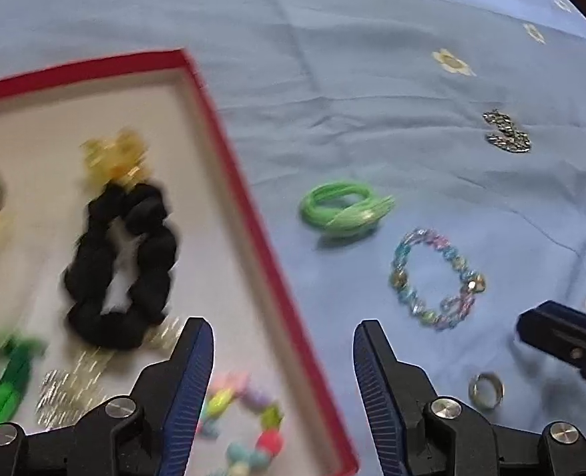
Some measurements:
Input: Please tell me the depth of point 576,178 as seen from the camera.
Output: About 13.4 inches.
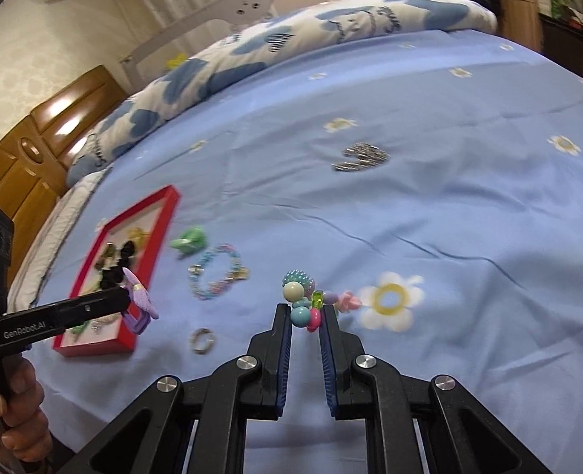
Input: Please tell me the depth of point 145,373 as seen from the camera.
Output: About 8.0 inches.
